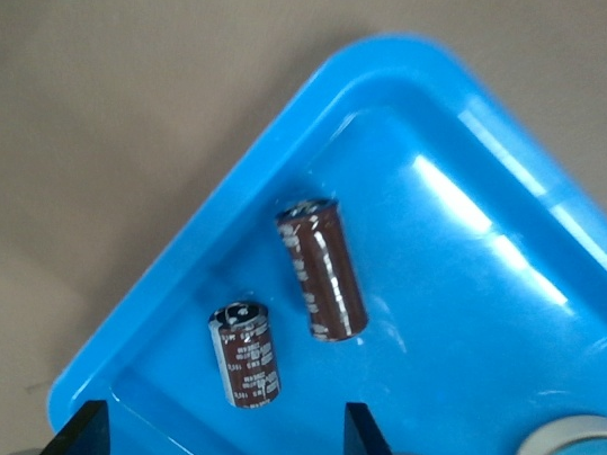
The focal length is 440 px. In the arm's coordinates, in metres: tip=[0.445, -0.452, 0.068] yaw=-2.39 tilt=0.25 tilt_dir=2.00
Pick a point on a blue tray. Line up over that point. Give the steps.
Blue tray: pixel (479, 248)
Going straight down, the gripper lands at: (239, 364)
Error right in the picture: about 0.114 m
Error up in the picture: about 0.050 m
Picture right, in the arm's axes = (cos(yaw), sin(yaw)) = (cos(-2.39), sin(-2.39)) = (-0.731, -0.683)
Picture up, in the arm's axes = (-sin(yaw), cos(yaw)) = (0.683, -0.731)
Move = error right * picture right + error up * picture up = 0.114 * (-0.731, -0.683) + 0.050 * (0.683, -0.731) = (-0.049, -0.114) m
Goal = tip + move = (0.445, -0.452) + (-0.049, -0.114) = (0.396, -0.566) m
Distance to move = sqrt((-0.049)^2 + (-0.114)^2) = 0.124 m
Lined up before moving (within 0.02 m)? 0.124 >= 0.02, so no
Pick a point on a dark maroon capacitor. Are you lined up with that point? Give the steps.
Dark maroon capacitor: pixel (309, 228)
Going straight down, the gripper lands at: (239, 364)
Error right in the picture: about 0.031 m
Error up in the picture: about 0.067 m
Picture right, in the arm's axes = (cos(yaw), sin(yaw)) = (cos(-2.39), sin(-2.39)) = (-0.731, -0.683)
Picture up, in the arm's axes = (-sin(yaw), cos(yaw)) = (0.683, -0.731)
Move = error right * picture right + error up * picture up = 0.031 * (-0.731, -0.683) + 0.067 * (0.683, -0.731) = (0.023, -0.070) m
Goal = tip + move = (0.445, -0.452) + (0.023, -0.070) = (0.468, -0.522) m
Distance to move = sqrt(0.023^2 + (-0.070)^2) = 0.074 m
Lined up (within 0.02 m)? 0.074 >= 0.02, so no
